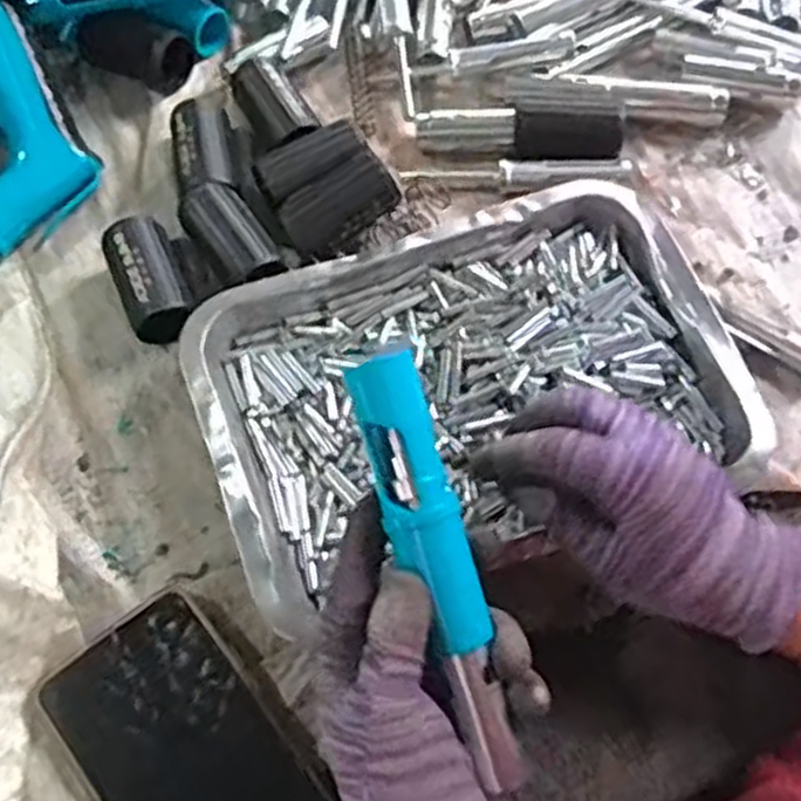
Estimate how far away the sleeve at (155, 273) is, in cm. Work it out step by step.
Endpoints: (125, 217), (174, 343)
True size ≈ 7.0 cm
Size in pixels = √((174 − 125)² + (343 − 217)²) = 135 px
Focal length ≈ 910 px
Distance = focal length × true size / size in pixels = 910 × 7.0 / 135 = 47.2 cm
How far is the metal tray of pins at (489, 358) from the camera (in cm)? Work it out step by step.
Endpoints: (219, 490), (724, 318)
True size ≈ 26.2 cm
Size in pixels = √((724 − 219)² + (490 − 318)²) = 533 px
Distance = focal length × true size / size in pixels = 910 × 26.2 / 533 = 44.7 cm
